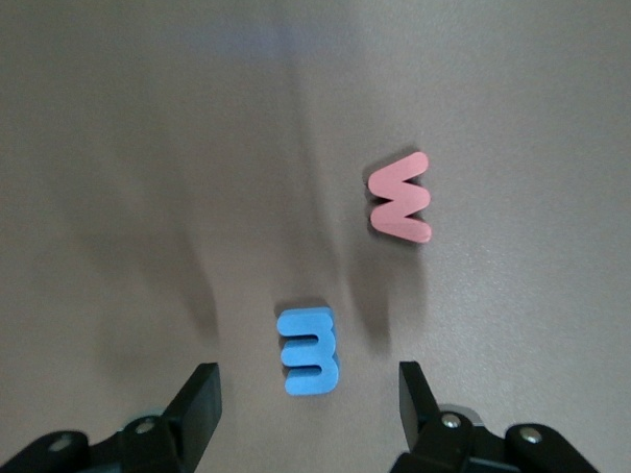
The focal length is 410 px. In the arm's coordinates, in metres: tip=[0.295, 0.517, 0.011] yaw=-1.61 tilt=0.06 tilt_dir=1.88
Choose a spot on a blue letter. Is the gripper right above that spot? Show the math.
Blue letter: at (310, 350)
Spot straight below the gripper: (312, 362)
Error right in the picture ≈ 0.000 m
Error up in the picture ≈ 0.006 m
Picture right, in the arm's axes = (cos(yaw), sin(yaw)) = (cos(-1.61), sin(-1.61)) = (-0.039, -0.999)
Picture up, in the arm's axes = (-sin(yaw), cos(yaw)) = (0.999, -0.039)
Move = error right * picture right + error up * picture up = 0.000 * (-0.039, -0.999) + 0.006 * (0.999, -0.039) = (0.006, 0.000) m
Target = tip + move = (0.295, 0.517) + (0.006, 0.000) = (0.301, 0.517) m
Length of the move = sqrt(0.006^2 + 0.000^2) = 0.006 m
Lined up (within 0.02 m)? 0.006 < 0.02, so yes
